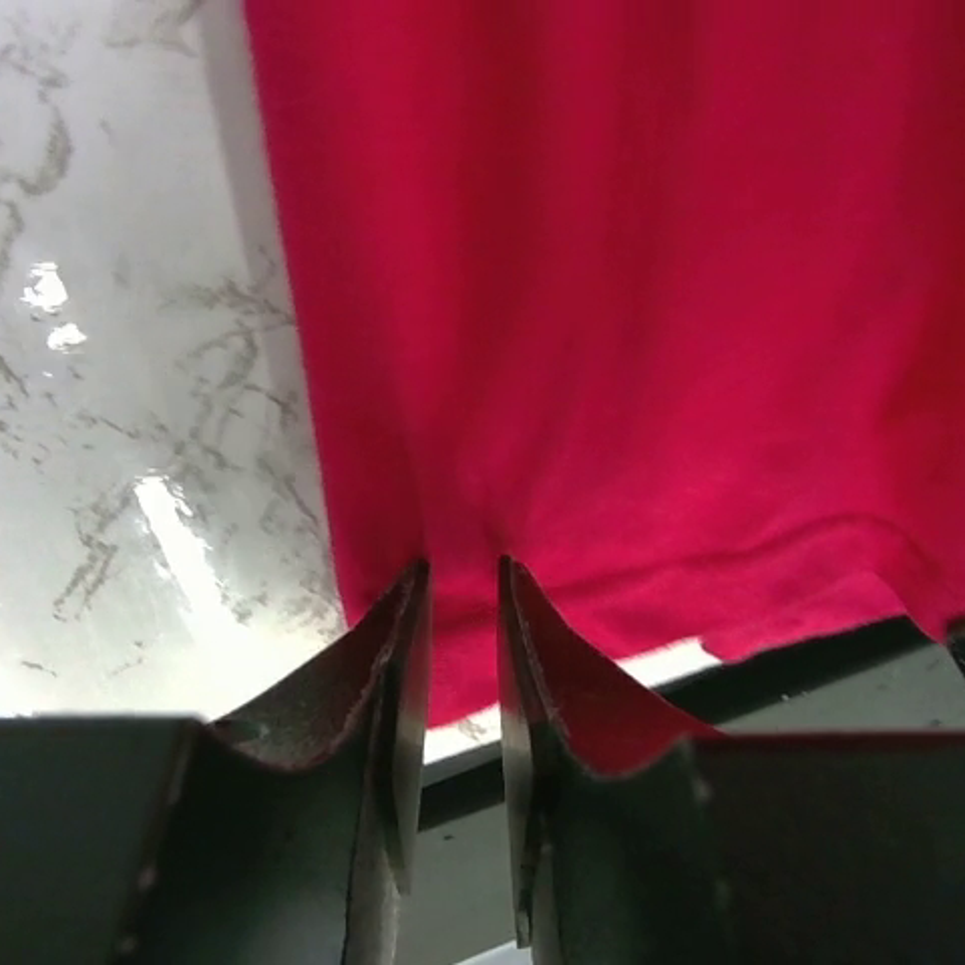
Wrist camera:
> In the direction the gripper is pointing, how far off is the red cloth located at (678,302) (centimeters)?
Roughly 2.3 centimeters.
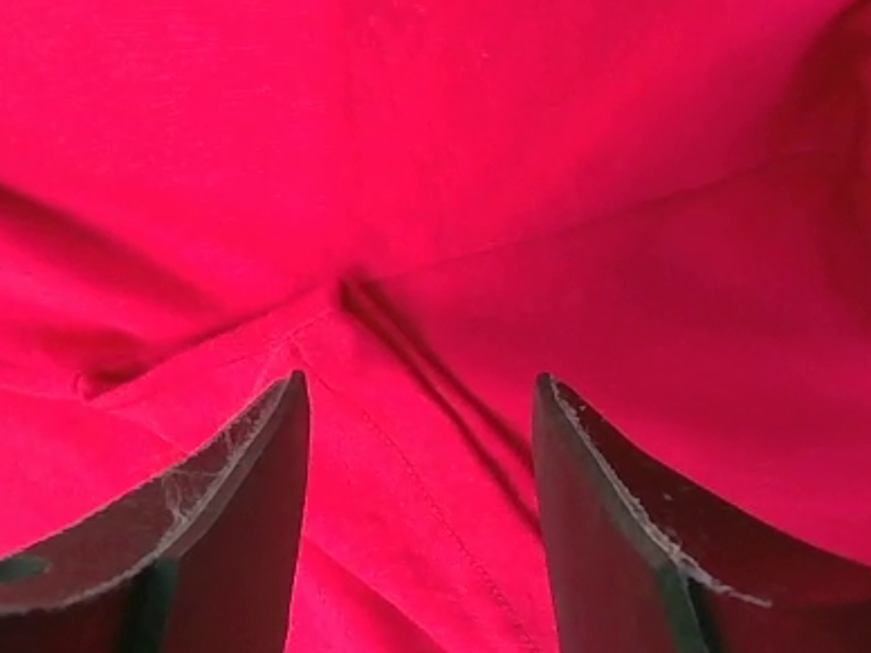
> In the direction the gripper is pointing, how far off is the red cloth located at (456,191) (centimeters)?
Roughly 3.3 centimeters.
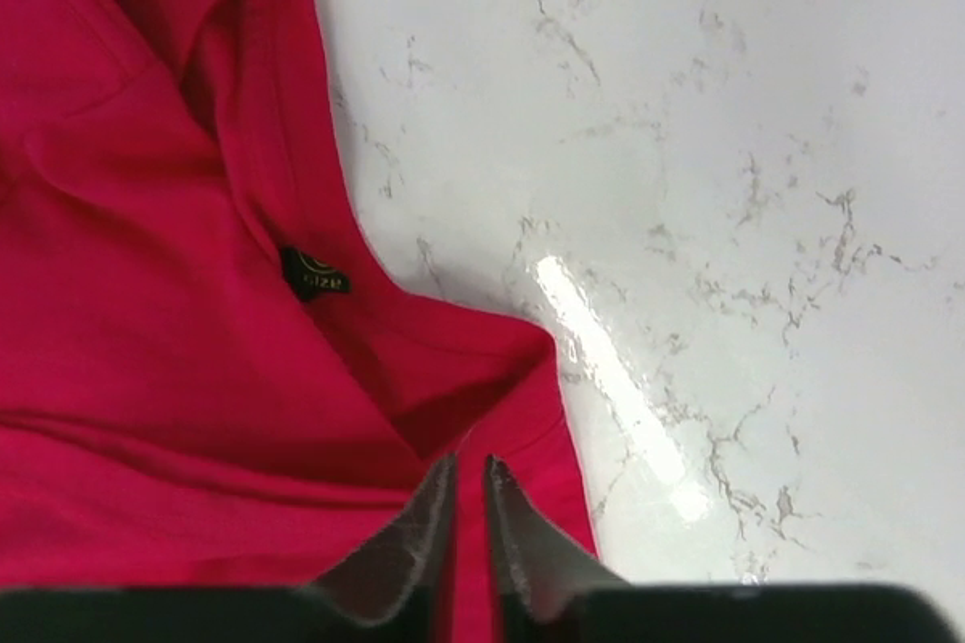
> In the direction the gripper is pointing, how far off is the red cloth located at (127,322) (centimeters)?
Roughly 5.8 centimeters.
